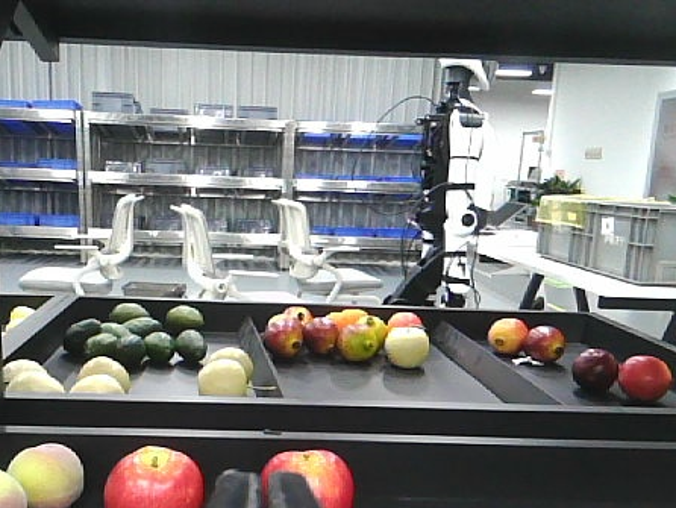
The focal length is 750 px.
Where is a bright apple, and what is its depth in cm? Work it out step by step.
Location: (155, 486)
Opposite edges: (103, 494), (203, 494)
Size in pixels = 203 - 103 = 100 px
Real size: about 9.7 cm
Depth = focal length * real size / size in pixels = 750 * 9.7 / 100 = 72.7 cm
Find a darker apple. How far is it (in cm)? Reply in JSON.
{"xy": [644, 375], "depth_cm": 120.5}
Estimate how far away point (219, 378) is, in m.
1.088
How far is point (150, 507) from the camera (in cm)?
70.9
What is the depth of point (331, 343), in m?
1.446
